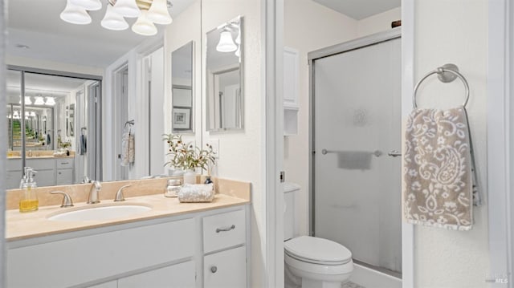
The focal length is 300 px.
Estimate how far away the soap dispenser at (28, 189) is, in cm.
147.8
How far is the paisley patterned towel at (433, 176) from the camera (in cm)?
92.9
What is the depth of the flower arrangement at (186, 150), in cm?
208.6
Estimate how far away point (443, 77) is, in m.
0.985
